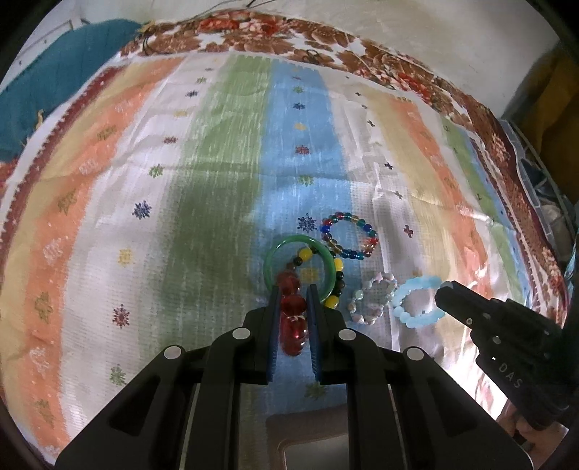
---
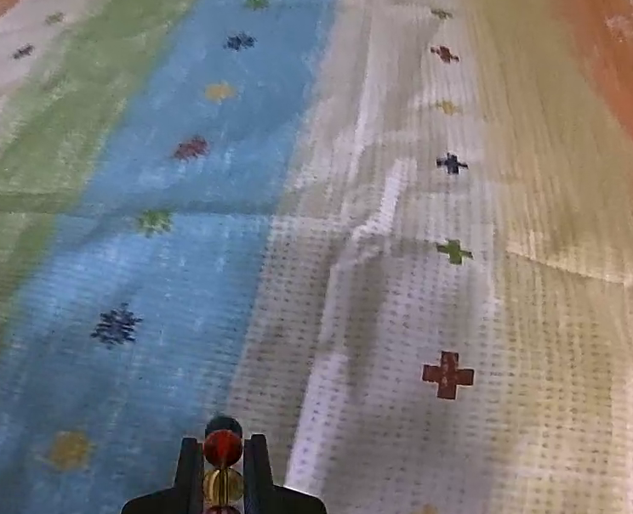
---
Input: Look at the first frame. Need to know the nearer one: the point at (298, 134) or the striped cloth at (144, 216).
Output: the striped cloth at (144, 216)
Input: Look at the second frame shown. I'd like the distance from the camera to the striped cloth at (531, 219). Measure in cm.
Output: 24.2 cm
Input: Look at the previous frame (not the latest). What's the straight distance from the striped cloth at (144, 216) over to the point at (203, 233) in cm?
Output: 7.3 cm
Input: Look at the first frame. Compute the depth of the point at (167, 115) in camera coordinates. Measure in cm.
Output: 26.6 cm
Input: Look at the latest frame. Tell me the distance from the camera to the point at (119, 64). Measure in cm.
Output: 34.6 cm
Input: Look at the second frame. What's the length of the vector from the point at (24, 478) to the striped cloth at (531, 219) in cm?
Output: 25.7 cm
